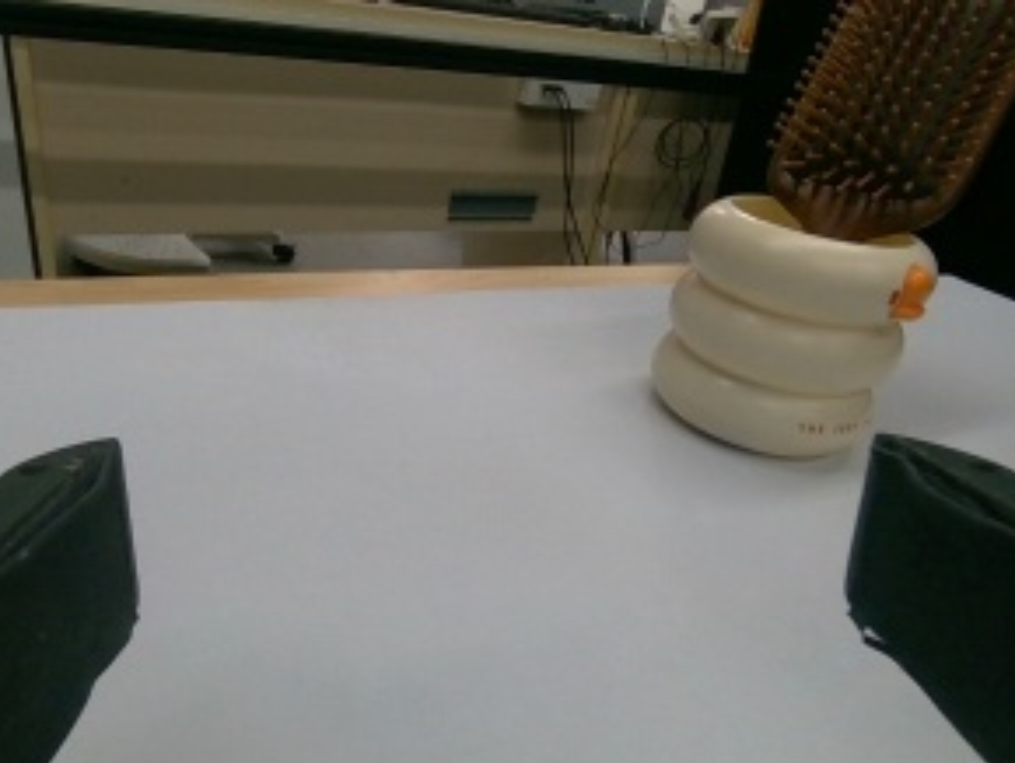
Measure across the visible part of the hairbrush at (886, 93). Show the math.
Physical size ≈ 8.2 cm
Edges: (812, 56), (984, 142)
Size in pixels = √((984 - 812)² + (142 - 56)²) = 192 px
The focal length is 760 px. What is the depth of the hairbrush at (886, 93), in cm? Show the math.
Depth = focal length × physical size / size in pixels = 760 × 8.2 / 192 = 32.5 cm
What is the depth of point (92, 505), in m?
0.08
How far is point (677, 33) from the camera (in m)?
1.50
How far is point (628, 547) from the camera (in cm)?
27.7
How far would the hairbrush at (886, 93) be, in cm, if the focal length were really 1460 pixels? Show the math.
Depth = focal length × physical size / size in pixels = 1460 × 8.2 / 192 = 62.4 cm
